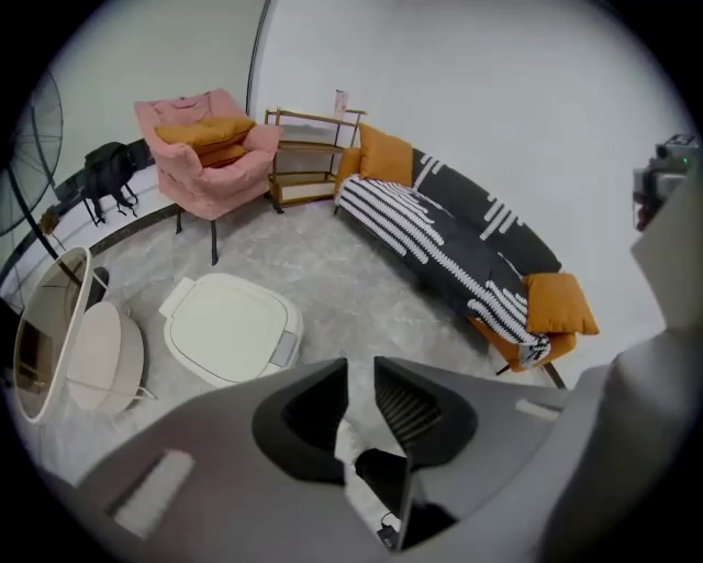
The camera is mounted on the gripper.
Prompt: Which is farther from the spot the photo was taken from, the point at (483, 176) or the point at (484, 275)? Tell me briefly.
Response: The farther one is the point at (483, 176).

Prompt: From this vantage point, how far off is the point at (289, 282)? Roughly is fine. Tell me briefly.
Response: Its depth is about 821 millimeters.

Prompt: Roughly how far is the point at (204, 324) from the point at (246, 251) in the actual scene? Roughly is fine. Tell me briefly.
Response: Somewhere around 741 millimeters.

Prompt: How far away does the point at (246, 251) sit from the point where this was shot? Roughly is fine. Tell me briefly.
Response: Looks like 857 millimeters.

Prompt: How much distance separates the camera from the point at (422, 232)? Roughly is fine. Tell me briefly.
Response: Somewhere near 787 millimeters.

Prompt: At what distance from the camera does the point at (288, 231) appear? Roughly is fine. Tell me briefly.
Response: 1043 millimeters or so.

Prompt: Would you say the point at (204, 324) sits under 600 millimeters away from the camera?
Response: yes

